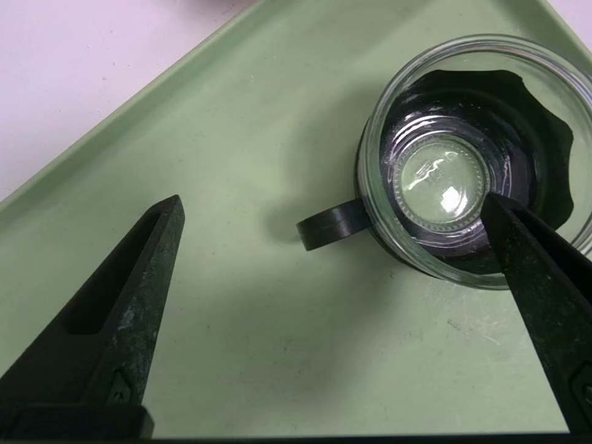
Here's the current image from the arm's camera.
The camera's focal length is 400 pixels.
(1) Is the point at (163,113) set back farther from the camera than the point at (41,422)? Return a boolean.
Solution: True
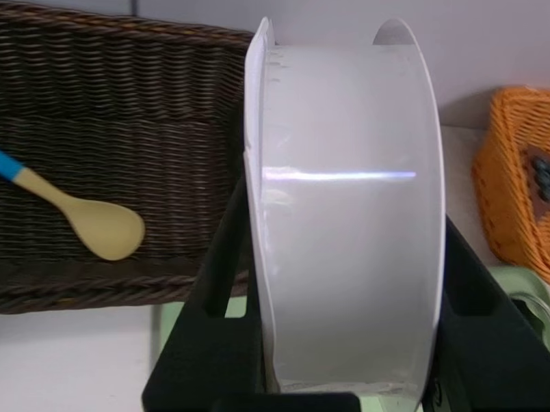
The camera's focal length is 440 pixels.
(2) Is the point at (510,239) set back farther from the camera than the white tape roll at (344,212)? Return a boolean.
Solution: True
